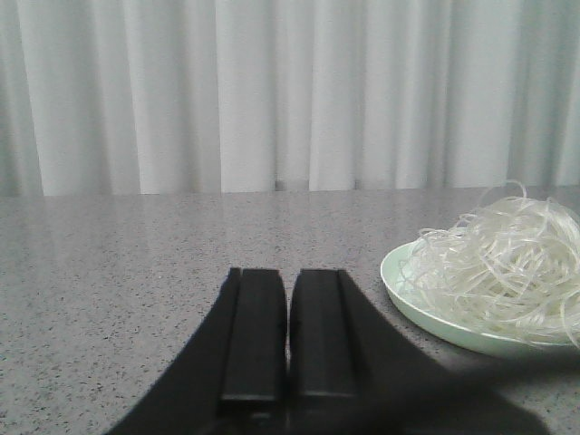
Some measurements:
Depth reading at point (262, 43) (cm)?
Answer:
69.3
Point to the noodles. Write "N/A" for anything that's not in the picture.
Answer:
(503, 262)
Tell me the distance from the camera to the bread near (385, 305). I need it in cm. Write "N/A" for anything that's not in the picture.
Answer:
N/A
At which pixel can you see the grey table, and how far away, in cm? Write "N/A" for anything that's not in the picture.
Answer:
(108, 272), 44.1 cm
